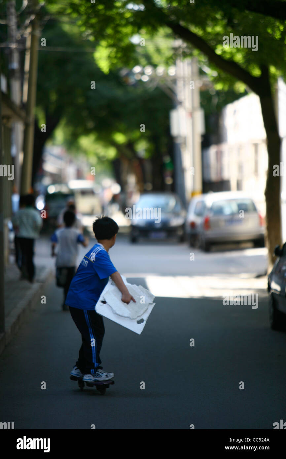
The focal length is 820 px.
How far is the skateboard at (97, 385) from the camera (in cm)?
680.1
